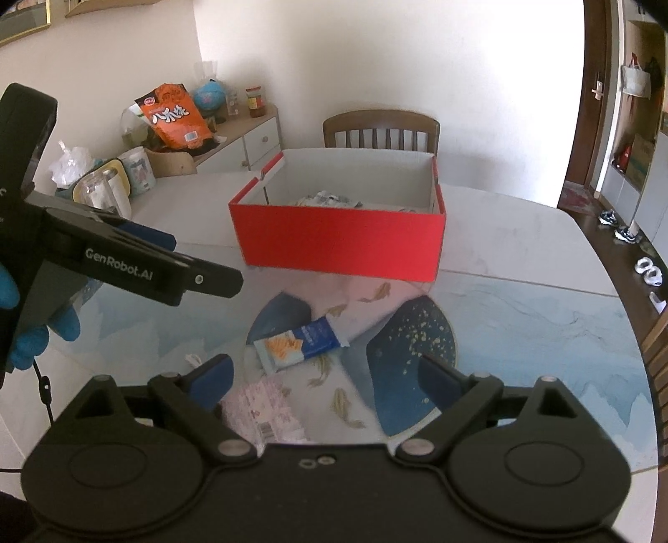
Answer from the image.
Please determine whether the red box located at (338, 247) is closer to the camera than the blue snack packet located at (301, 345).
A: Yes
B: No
B
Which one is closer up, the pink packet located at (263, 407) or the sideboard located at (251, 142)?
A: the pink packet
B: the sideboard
A
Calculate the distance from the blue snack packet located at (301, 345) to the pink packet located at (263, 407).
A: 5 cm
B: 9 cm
B
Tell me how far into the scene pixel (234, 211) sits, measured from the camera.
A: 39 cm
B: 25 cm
A
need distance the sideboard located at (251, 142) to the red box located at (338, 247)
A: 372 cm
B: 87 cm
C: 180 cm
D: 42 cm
B
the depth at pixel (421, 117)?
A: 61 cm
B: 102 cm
B
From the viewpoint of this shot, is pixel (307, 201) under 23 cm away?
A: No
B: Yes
A
